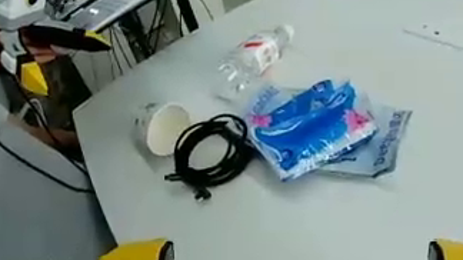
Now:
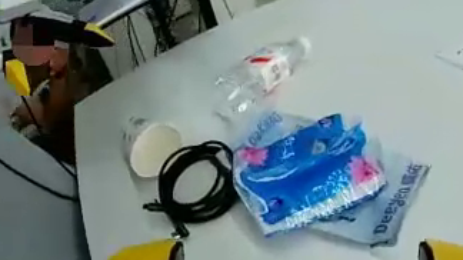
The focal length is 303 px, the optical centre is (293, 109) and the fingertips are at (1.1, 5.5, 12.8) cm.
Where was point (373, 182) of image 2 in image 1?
[366, 128]
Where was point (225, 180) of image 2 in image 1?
[236, 147]
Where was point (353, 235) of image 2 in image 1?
[357, 169]
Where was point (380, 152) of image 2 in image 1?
[369, 104]
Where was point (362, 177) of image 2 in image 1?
[356, 125]
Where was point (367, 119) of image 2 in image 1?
[354, 79]
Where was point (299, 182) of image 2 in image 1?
[304, 134]
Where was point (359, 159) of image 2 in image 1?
[351, 111]
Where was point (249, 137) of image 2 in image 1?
[252, 108]
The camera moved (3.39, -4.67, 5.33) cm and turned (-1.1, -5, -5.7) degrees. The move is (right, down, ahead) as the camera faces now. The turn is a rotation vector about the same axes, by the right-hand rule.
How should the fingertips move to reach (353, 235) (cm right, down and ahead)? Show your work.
Same point in image 1: (357, 169)
Lens distortion: too large to triangulate
Depth ≈ 25.0 cm
Right of the camera ≈ 5.4 cm
Down from the camera ≈ 11.2 cm
Offset = (right, down, depth) - fingertips = (5.4, 11.2, 25.0) - (1.1, 5.5, 12.8) = (4.3, 5.7, 12.2) cm
Would closing now pinch that exact spot? no
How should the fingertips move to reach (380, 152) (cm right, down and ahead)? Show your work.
Same point in image 1: (369, 104)
Lens distortion: small
With the camera's turn undone = (369, 104) rotated by (1.1, 5, 5.7) degrees = (398, 107)
Shift in y = 107 - 152 = -45 px
Pixels from centre = 107 - 109 = -2 px
Depth = (focal length × move down - pixels from centre × move ahead) / shift = (303 × (-4.67) - (-2) × 5.33) / (-45) = (-1415.01 - (-10.66)) / (-45) = -1404.35 / (-45) = 31.2 cm
Right of the camera ≈ 9.4 cm
Down from the camera ≈ 4.6 cm
Offset = (right, down, depth) - fingertips = (9.4, 4.6, 31.2) - (1.1, 5.5, 12.8) = (8.3, -0.9, 18.4) cm
Would closing now pinch that exact spot? no
